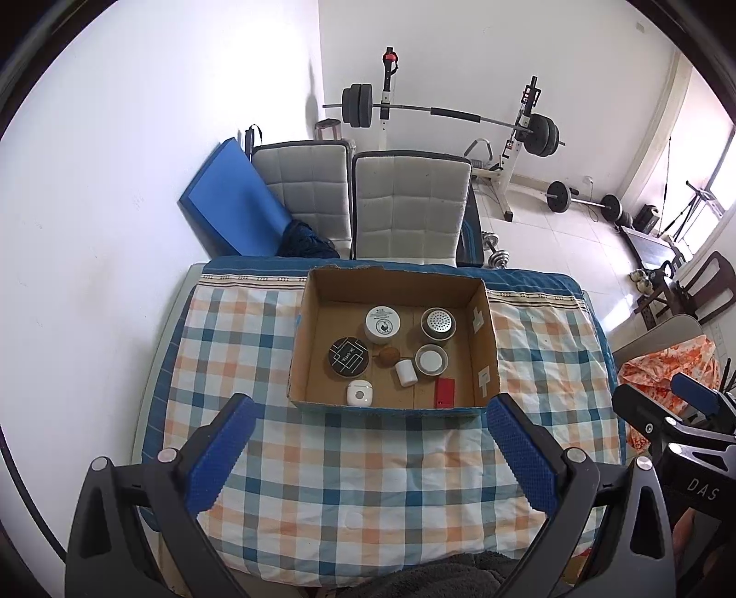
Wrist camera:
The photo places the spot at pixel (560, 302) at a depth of 59.0 cm.
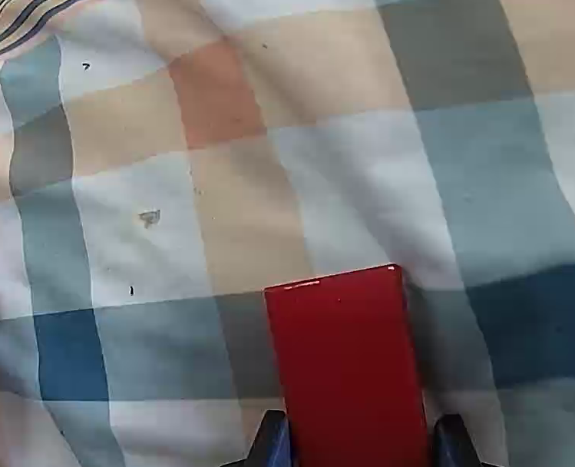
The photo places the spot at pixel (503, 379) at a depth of 9.9 cm.
